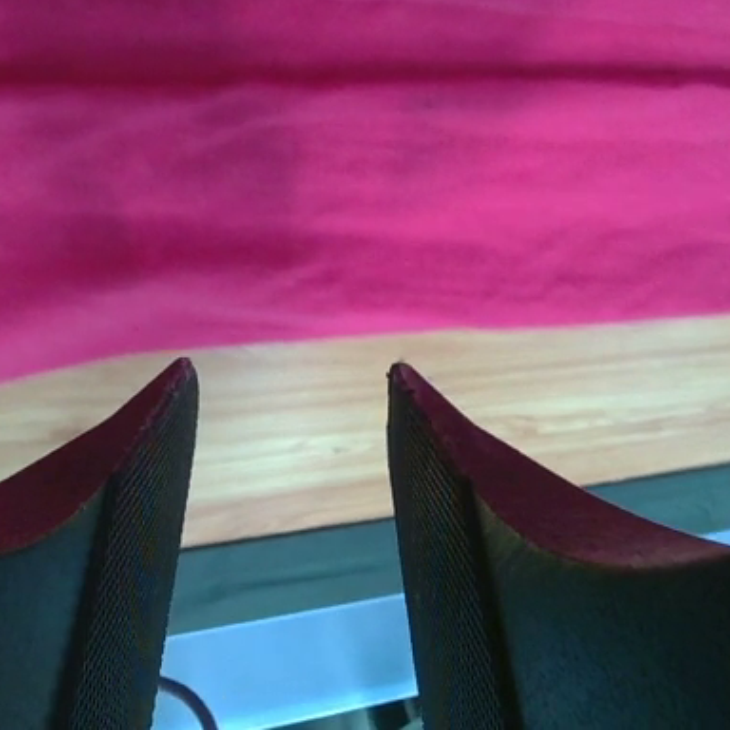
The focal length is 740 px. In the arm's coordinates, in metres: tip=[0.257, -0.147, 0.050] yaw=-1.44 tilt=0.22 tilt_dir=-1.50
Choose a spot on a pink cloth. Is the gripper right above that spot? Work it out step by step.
Pink cloth: pixel (48, 92)
Spot straight below the gripper: (256, 247)
Offset right in the picture ≈ -0.036 m
Offset up in the picture ≈ 0.048 m
Picture right, in the arm's axes = (cos(yaw), sin(yaw)) = (cos(-1.44), sin(-1.44)) = (0.130, -0.991)
Picture up, in the arm's axes = (-sin(yaw), cos(yaw)) = (0.991, 0.130)
Move = offset right · picture right + offset up · picture up = -0.036 · (0.130, -0.991) + 0.048 · (0.991, 0.130) = (0.043, 0.042) m
Target = tip + move = (0.257, -0.147) + (0.043, 0.042) = (0.300, -0.105) m
Length of the move = √(0.043² + 0.042²) = 0.060 m
Lined up (within 0.02 m)? 0.060 ≥ 0.02, so no
